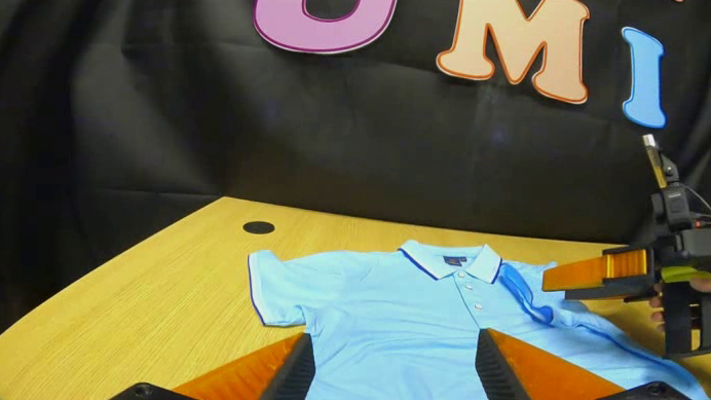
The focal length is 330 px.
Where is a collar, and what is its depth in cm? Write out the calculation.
Position in the image: (428, 255)
Endpoints: (409, 258), (501, 264)
Apparent size = sqrt((501 - 409)^2 + (264 - 258)^2) = 92 px
True size ≈ 14.2 cm
Depth = focal length * true size / apparent size = 330 * 14.2 / 92 = 50.9 cm
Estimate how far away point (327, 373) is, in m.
0.225
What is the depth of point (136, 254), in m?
0.322
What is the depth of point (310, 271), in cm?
39.4
